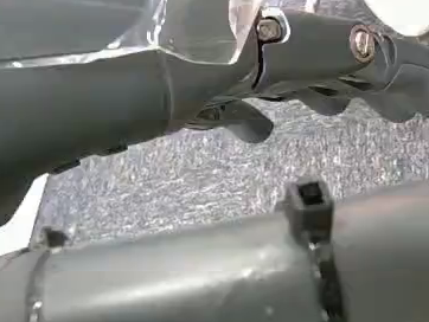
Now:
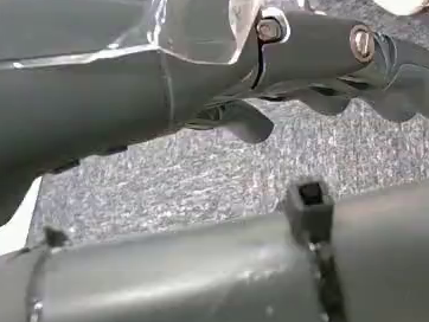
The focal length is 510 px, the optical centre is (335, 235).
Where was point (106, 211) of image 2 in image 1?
[107, 222]
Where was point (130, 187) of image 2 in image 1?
[133, 199]
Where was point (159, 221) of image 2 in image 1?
[160, 235]
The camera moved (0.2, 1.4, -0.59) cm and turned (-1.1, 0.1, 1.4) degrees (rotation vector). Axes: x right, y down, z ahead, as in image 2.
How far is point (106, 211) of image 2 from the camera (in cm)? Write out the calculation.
Match in image 1: (107, 222)
Lens distortion: small
With the camera's turn undone = (107, 222) rotated by (1.1, -0.1, -1.4) degrees = (105, 218)
Disparity in y = 218 − 211 = 7 px, too small to triangulate
Depth by eye ≈ 90.6 cm
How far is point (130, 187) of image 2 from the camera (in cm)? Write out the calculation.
Match in image 1: (133, 199)
Lens distortion: small
With the camera's turn undone = (133, 199) rotated by (1.1, -0.1, -1.4) degrees = (131, 194)
Disparity in y = 194 − 187 = 7 px, too small to triangulate
Depth by eye ≈ 89.3 cm
